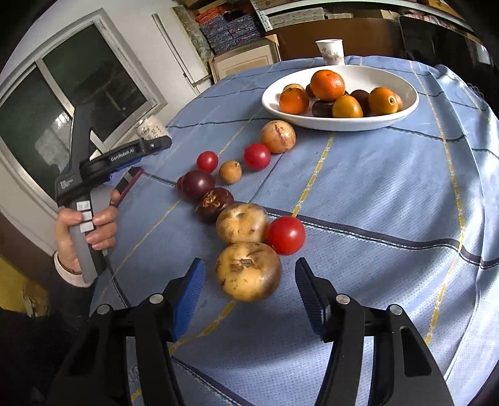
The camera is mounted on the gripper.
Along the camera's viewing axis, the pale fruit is 11.6 cm out.
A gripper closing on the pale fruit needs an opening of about 4.3 cm.
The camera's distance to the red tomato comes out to 13.4 cm.
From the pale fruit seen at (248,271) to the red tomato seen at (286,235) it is 3.8 cm.
